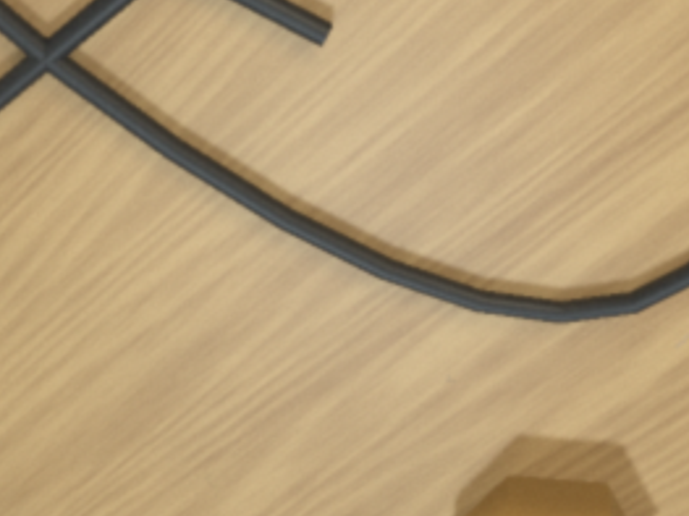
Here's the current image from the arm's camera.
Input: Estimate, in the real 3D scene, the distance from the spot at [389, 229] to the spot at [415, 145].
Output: Approximately 20 mm.
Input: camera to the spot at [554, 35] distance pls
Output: Approximately 232 mm.
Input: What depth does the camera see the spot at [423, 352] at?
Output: Approximately 278 mm.
